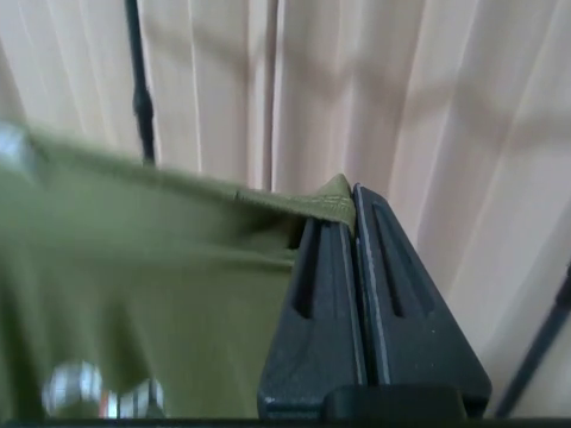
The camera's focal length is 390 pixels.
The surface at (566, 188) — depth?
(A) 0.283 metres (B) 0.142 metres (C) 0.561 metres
C
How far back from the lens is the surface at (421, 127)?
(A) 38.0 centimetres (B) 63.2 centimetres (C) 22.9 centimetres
B
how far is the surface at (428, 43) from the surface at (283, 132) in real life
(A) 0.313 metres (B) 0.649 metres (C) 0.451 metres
A
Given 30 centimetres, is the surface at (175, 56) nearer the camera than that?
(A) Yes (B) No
B
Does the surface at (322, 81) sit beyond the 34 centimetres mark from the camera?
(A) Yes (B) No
A
